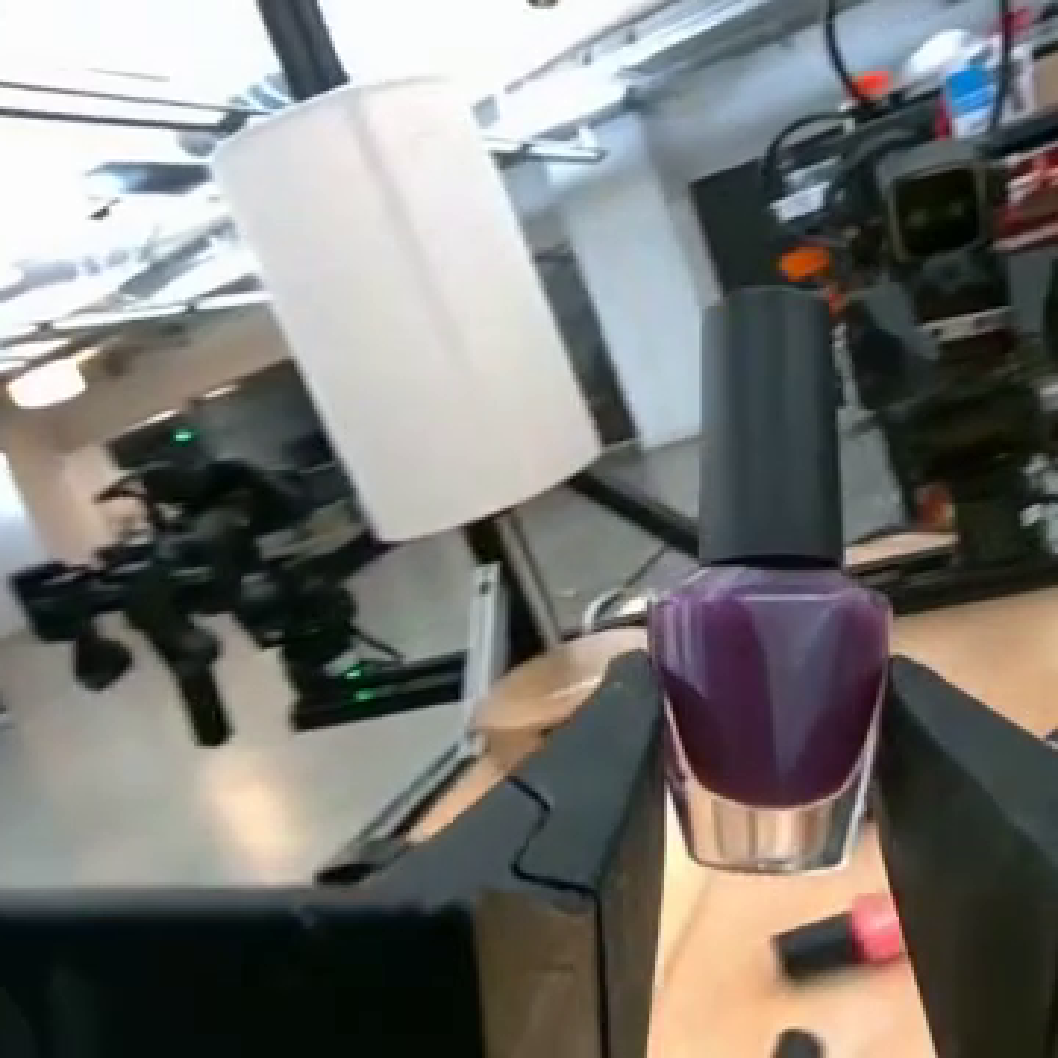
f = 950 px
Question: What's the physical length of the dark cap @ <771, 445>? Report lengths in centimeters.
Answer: approx. 2.9 cm

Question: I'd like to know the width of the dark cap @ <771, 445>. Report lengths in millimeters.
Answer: approx. 14 mm

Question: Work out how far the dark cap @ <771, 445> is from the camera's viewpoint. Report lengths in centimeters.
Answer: approx. 9.7 cm

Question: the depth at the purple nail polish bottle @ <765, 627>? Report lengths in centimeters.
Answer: approx. 9.3 cm

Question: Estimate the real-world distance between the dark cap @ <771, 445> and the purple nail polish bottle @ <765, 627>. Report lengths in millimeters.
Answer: approx. 19 mm

